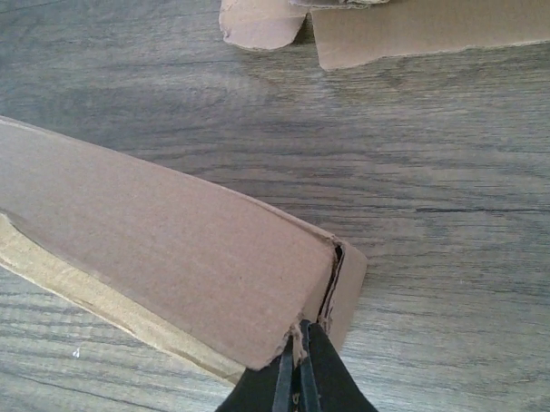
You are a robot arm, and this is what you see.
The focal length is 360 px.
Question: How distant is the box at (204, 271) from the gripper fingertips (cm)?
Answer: The straight-line distance between the gripper tips and the box at (204, 271) is 3 centimetres.

